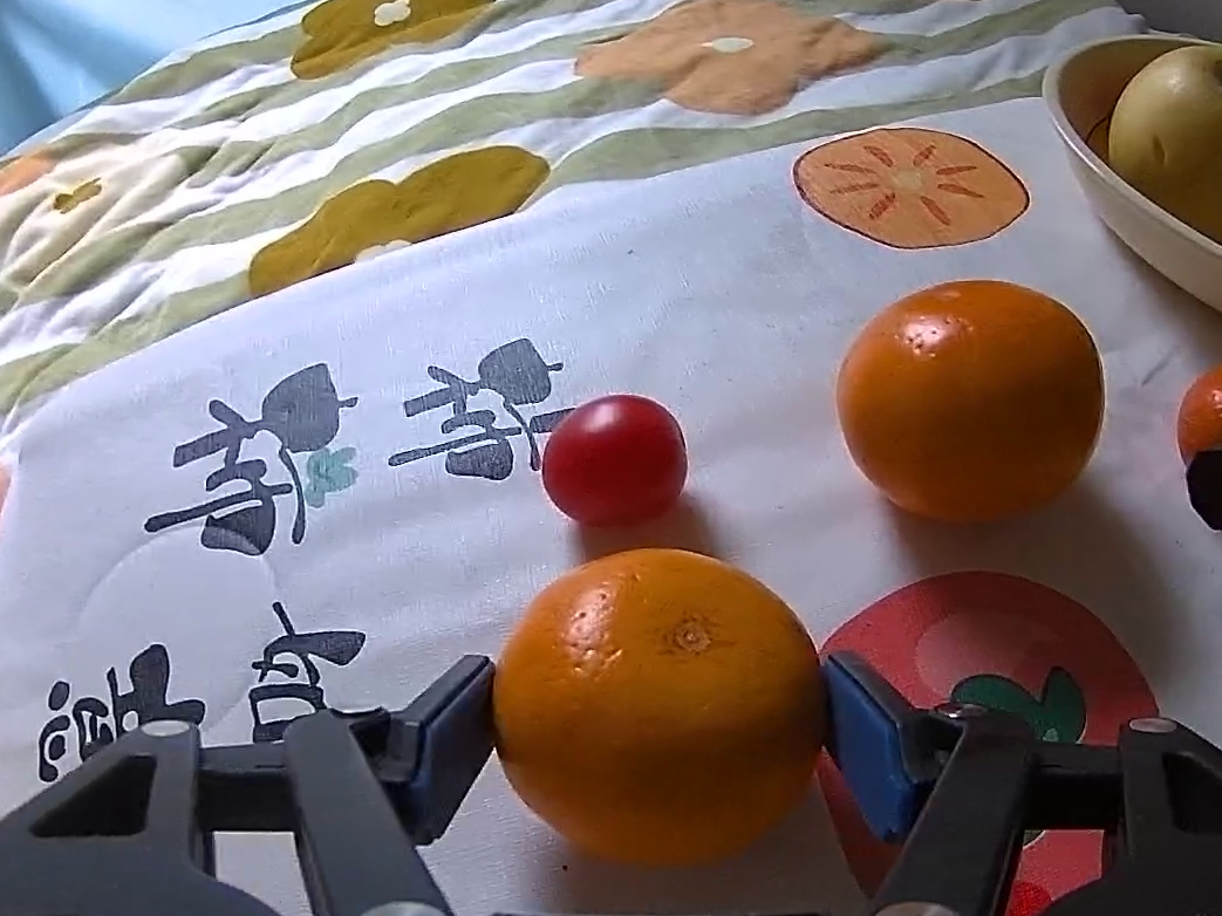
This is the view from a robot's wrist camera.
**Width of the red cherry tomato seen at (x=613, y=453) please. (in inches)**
1.3

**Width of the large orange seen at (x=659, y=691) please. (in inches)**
2.0

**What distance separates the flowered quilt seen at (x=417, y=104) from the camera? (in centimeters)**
76.9

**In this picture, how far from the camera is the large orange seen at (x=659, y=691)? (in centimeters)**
12.3

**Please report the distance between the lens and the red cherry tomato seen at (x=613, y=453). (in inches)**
7.6

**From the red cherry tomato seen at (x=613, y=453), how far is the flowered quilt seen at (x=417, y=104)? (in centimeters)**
71.1

